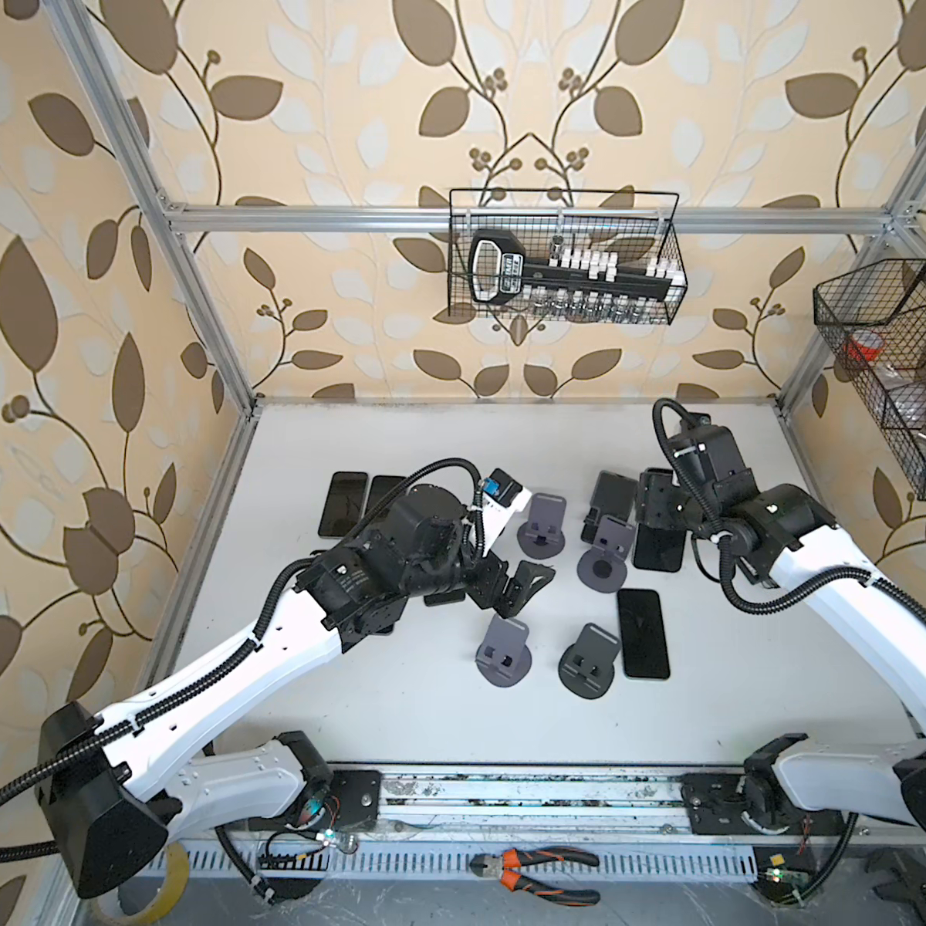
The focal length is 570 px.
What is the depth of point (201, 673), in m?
0.45
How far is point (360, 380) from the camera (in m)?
1.23
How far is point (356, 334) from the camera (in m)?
1.14
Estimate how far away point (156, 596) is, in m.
0.96
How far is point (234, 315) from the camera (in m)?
1.11
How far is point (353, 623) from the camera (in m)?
0.50
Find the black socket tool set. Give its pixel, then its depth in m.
(501, 271), 0.862 m
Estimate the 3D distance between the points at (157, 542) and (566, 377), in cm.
83.9
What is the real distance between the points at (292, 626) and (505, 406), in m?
0.84
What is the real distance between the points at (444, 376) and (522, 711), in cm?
68.6
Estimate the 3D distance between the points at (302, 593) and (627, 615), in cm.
58.4
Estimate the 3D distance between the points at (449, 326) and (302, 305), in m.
0.28
